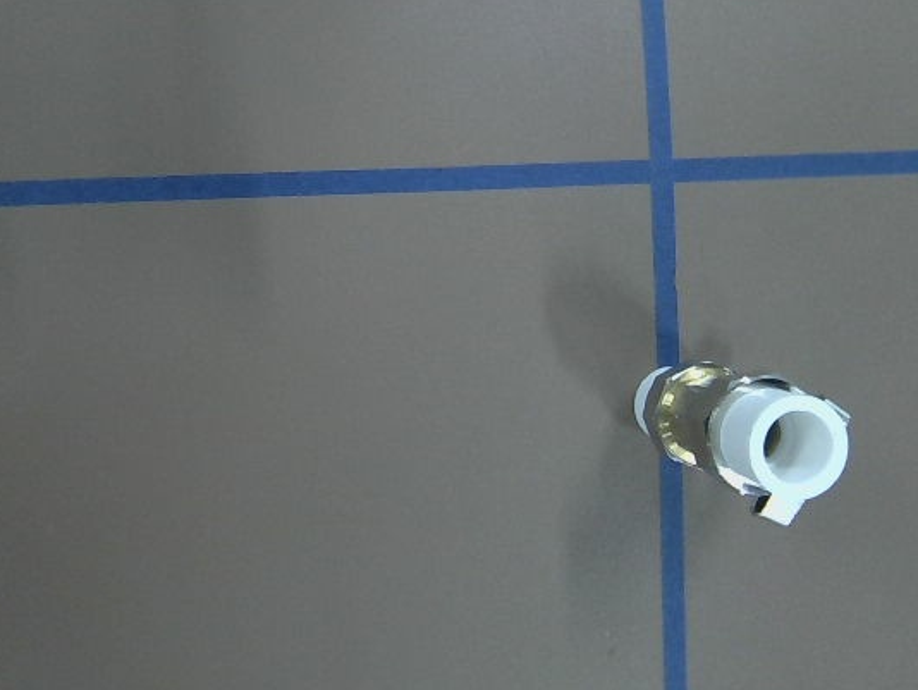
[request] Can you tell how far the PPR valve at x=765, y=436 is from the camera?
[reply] Approximately 27.5 cm.
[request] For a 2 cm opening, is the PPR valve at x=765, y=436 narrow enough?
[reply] No
